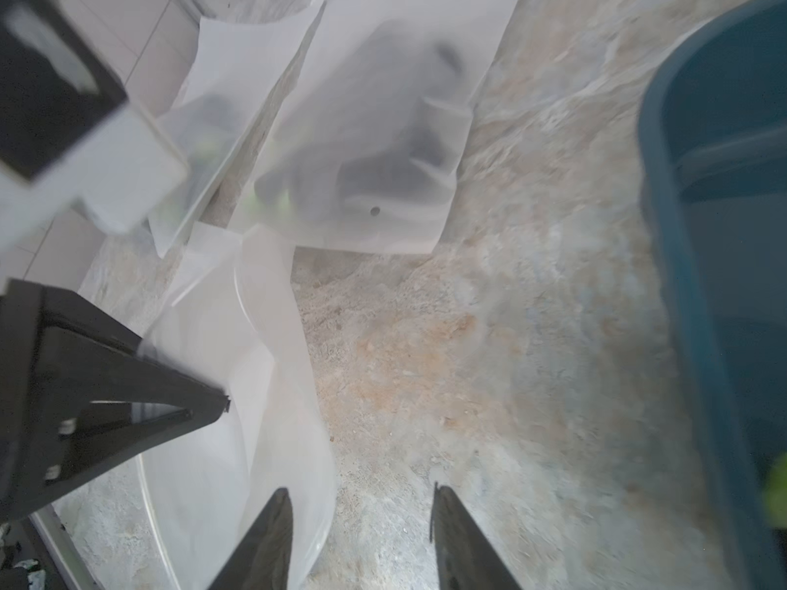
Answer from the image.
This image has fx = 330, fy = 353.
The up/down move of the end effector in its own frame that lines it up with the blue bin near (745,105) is 0.101 m up.
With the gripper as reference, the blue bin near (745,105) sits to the right.
